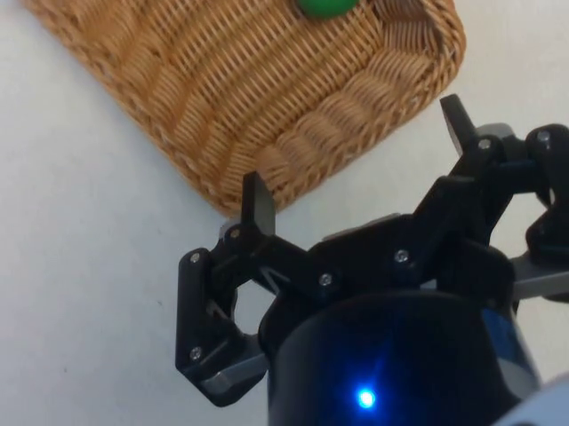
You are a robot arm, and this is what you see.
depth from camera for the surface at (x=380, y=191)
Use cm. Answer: Somewhere near 43.7 centimetres.
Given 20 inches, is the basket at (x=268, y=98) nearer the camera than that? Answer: Yes
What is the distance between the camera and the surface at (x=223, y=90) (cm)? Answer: It's 38.0 centimetres away.
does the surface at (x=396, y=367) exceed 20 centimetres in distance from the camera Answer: No
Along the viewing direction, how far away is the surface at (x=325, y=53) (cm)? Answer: Estimated at 37.5 centimetres.
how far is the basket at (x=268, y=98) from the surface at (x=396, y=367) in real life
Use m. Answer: It's about 0.303 metres.
